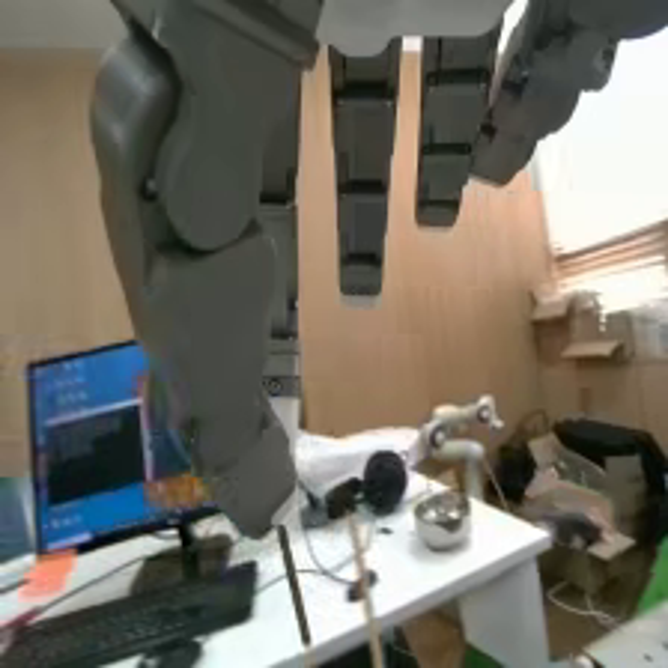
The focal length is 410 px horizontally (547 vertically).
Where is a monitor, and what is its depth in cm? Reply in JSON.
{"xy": [105, 469], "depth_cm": 88.3}
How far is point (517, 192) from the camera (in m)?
3.31
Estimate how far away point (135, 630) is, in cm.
68.6
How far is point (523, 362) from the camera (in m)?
3.24
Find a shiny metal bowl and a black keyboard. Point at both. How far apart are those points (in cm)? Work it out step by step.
Shiny metal bowl: at (442, 520), depth ≈ 75.4 cm
Black keyboard: at (150, 621), depth ≈ 70.3 cm
Gap in the image plane ≈ 53.2 cm
Depth gap = 75.4 - 70.3 = 5.1 cm
Distance = √(gap in the image plane² + depth gap²) = √(53.2² + 5.1²) = 53.4 cm
